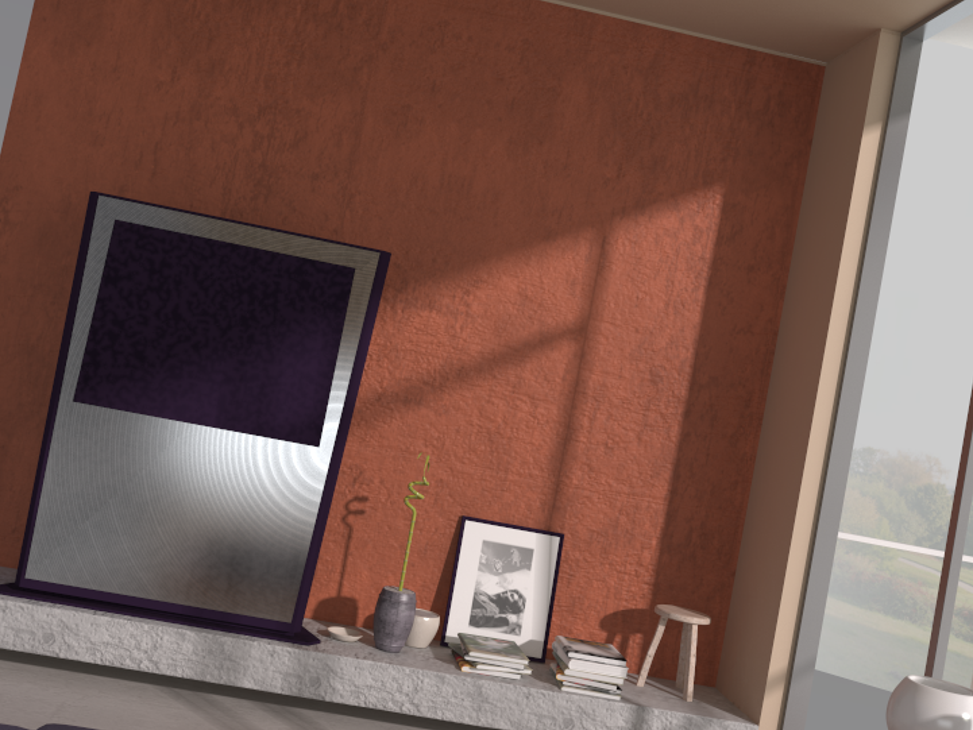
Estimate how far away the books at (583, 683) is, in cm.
489.6
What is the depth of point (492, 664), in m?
4.88
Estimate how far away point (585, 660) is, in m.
4.88
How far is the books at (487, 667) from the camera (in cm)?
487.8
